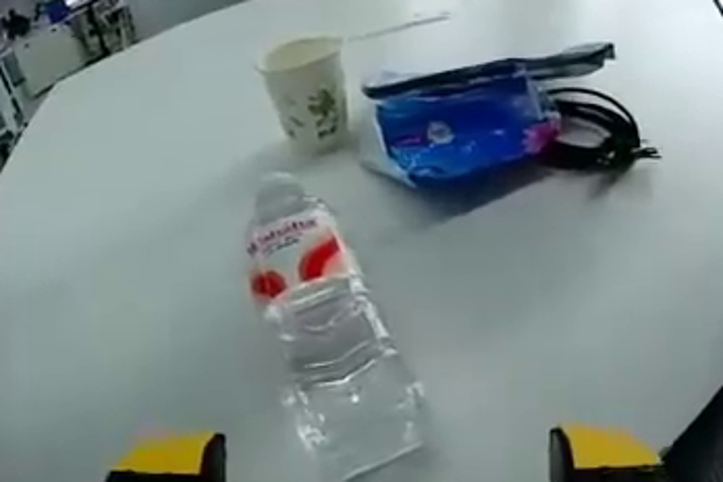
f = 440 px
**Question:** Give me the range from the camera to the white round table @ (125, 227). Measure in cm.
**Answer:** 31.9cm

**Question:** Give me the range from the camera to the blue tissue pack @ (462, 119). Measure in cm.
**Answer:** 30.7cm

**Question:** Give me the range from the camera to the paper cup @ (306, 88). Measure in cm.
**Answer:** 30.6cm

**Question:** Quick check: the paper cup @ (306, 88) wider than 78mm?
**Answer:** no

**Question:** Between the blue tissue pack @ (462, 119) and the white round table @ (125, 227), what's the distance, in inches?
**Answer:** 11.2in

